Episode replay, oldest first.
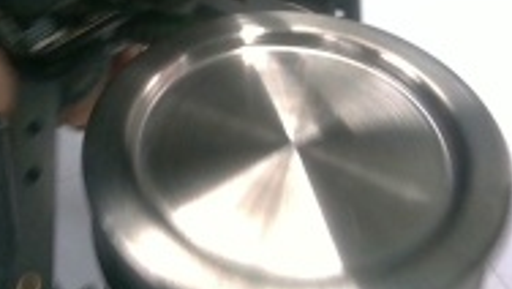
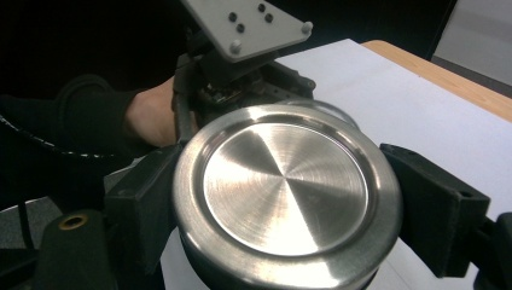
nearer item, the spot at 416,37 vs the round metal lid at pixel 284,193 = round metal lid at pixel 284,193
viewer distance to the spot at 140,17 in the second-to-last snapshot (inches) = 5.2
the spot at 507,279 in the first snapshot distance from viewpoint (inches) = 10.5
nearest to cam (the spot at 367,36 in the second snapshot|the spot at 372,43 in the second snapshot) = spot at 372,43 in the second snapshot
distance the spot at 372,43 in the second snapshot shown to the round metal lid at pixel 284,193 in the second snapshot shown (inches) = 25.3
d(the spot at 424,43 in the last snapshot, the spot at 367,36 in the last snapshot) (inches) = 20.0
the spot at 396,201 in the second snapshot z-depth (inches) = 2.9
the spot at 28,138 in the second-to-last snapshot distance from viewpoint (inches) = 5.0
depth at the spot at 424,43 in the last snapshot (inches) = 55.8
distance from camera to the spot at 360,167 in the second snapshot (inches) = 3.1
